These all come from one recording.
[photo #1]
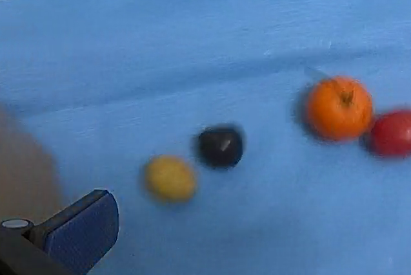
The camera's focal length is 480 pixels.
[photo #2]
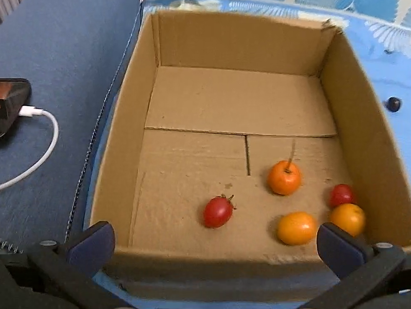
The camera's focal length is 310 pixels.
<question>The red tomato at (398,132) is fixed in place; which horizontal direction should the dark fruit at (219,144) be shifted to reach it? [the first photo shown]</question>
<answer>right</answer>
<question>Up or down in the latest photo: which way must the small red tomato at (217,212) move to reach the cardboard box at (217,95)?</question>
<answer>up</answer>
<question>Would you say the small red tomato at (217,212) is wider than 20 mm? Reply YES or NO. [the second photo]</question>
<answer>YES</answer>
